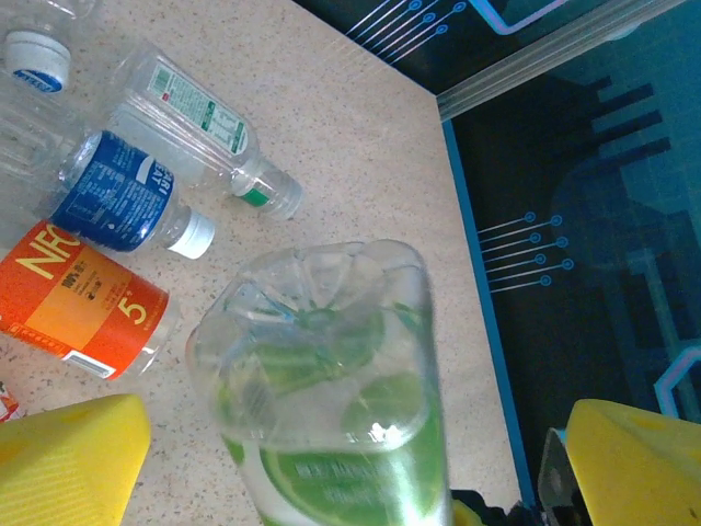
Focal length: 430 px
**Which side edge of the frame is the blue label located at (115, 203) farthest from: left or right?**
Right.

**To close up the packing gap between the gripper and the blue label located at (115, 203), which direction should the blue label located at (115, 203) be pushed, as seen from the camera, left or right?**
Right.

